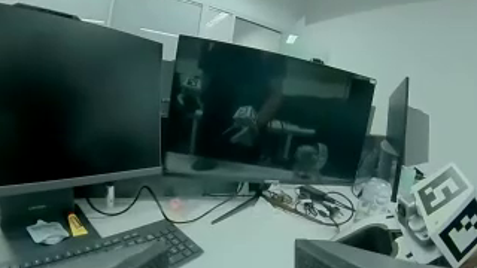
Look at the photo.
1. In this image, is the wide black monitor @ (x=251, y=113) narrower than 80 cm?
yes
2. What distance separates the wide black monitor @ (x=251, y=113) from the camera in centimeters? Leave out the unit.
59.3
